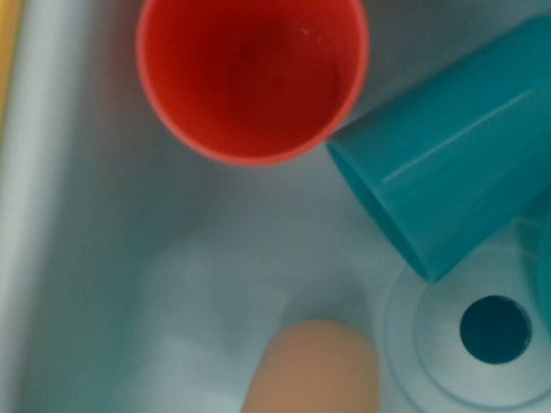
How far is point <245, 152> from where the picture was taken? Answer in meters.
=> 0.132 m
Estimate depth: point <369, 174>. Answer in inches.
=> 5.8 in
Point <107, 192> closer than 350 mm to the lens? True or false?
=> True
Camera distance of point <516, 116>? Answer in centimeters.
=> 14.9 cm
